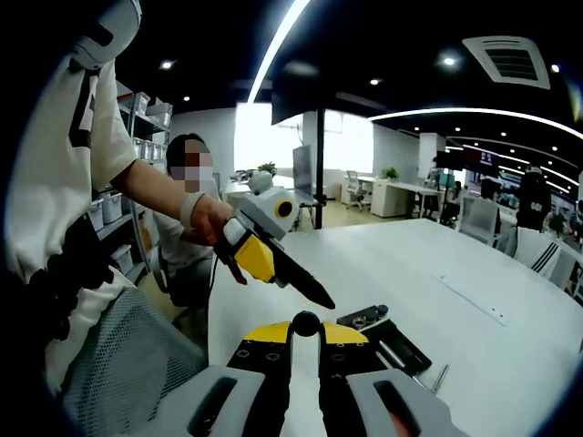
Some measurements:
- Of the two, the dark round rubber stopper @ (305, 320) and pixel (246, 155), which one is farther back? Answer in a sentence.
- Seen from the camera, of the dark round rubber stopper @ (305, 320) and pixel (246, 155) the further one is pixel (246, 155).
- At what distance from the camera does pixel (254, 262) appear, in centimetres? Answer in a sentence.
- Pixel (254, 262) has a depth from the camera of 13.8 centimetres.
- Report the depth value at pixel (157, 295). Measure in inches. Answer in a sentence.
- From the lens, pixel (157, 295) is about 51.4 inches away.
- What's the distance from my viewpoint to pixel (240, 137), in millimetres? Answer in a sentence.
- Pixel (240, 137) appears at a camera distance of 3834 millimetres.
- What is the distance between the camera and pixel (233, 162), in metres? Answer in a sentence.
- The z-distance from the camera to pixel (233, 162) is 3.977 metres.
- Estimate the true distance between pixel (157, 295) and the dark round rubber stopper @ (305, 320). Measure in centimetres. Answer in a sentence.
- The direct distance between pixel (157, 295) and the dark round rubber stopper @ (305, 320) works out to 182.7 centimetres.
